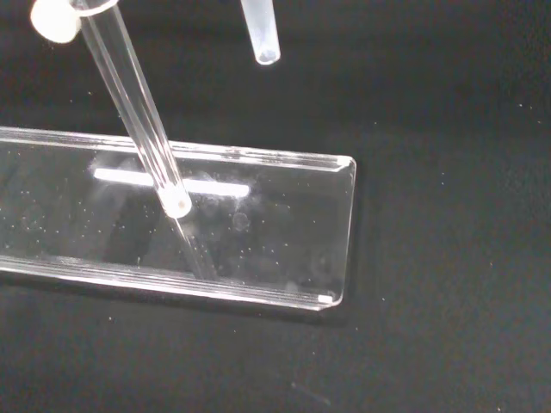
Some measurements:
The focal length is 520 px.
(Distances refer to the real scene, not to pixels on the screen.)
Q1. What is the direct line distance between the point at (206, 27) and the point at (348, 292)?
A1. Just about 24.2 cm.

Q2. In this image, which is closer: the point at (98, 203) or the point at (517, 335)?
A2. The point at (517, 335) is nearer the lens.

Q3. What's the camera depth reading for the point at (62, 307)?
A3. About 28.2 cm.

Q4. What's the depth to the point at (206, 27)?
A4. Close to 40.4 cm.

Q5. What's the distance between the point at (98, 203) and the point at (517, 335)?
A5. Approximately 23.9 cm.

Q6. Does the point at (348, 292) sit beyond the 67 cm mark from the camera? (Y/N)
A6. N.

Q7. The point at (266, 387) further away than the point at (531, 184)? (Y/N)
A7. N.

